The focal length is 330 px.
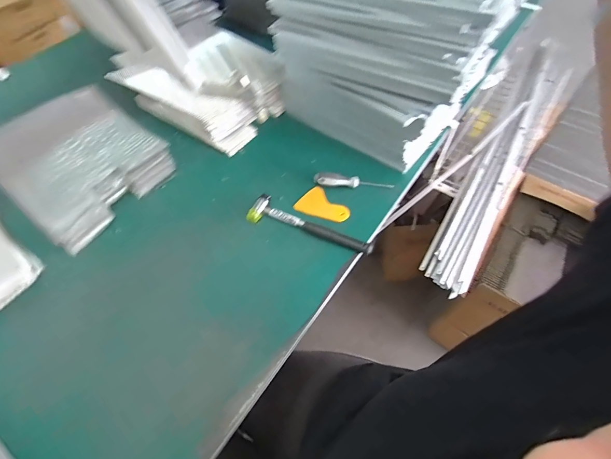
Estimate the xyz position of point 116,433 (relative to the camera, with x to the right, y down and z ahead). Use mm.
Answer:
(-335, 362, 586)

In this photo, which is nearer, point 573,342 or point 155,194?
point 573,342

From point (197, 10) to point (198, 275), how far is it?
0.829 metres

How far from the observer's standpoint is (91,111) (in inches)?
30.48

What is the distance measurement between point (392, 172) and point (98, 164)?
596 millimetres

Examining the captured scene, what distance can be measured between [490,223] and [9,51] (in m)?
2.592

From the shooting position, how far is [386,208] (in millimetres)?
680

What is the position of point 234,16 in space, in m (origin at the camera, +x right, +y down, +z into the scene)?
(-0.233, -0.696, 1.079)

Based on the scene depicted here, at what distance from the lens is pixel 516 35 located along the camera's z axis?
3.633 feet

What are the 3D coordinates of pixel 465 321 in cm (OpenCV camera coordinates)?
(49.2, 28.3, 101.6)

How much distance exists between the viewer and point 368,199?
2.245ft

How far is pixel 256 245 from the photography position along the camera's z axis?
0.740m

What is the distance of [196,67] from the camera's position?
2.545 feet

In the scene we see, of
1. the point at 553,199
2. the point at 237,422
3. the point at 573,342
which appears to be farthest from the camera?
the point at 553,199

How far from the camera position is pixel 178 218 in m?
0.719

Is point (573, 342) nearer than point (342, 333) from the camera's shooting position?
Yes

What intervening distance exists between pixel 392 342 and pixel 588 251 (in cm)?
107.4

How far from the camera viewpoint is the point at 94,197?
63.2 cm

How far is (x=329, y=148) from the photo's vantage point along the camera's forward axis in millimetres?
763

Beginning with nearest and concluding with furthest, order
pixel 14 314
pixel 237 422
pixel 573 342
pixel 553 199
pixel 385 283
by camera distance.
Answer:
pixel 573 342 → pixel 237 422 → pixel 14 314 → pixel 553 199 → pixel 385 283

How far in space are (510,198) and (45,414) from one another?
1272 mm

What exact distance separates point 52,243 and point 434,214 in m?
1.148

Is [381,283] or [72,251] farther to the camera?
[381,283]
